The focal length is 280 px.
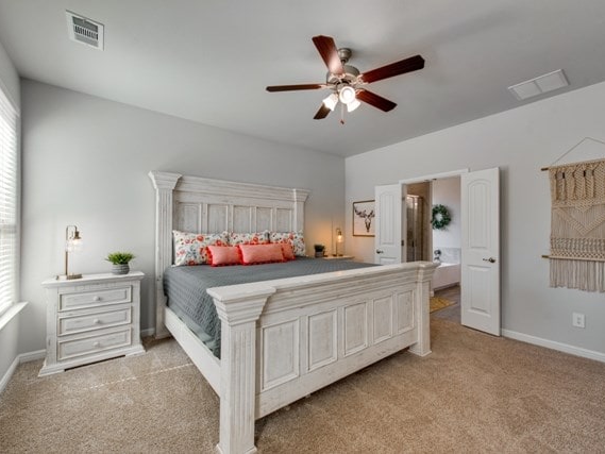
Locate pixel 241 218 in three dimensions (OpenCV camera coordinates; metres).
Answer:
(-0.83, -0.12, 3.93)

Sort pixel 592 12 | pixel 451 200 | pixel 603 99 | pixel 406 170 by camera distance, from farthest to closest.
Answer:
1. pixel 451 200
2. pixel 406 170
3. pixel 603 99
4. pixel 592 12

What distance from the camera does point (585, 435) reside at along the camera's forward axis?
5.23 feet

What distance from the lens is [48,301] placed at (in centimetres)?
243

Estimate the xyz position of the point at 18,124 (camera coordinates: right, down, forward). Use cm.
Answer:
(-253, -91, 262)

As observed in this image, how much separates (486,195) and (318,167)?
256cm

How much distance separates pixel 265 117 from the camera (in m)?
3.41

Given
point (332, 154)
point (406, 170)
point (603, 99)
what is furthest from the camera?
point (332, 154)

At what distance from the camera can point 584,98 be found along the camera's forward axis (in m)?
2.61

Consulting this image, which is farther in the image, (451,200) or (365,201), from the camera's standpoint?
(451,200)

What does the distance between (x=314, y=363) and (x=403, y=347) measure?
42.0 inches

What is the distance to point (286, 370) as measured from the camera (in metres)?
1.72

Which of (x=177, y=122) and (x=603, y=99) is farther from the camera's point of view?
(x=177, y=122)

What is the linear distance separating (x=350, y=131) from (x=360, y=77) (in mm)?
1993

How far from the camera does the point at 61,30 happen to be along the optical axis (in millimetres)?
2029

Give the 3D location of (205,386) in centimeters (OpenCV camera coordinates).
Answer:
(-73, 122, 219)

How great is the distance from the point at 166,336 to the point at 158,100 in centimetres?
256

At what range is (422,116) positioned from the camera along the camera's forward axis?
3.32 meters

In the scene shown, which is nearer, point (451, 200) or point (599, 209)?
point (599, 209)

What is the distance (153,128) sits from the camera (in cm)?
332

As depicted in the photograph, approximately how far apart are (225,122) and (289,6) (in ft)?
6.84

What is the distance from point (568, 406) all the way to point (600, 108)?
2.61 m

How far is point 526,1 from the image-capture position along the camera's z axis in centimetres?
163
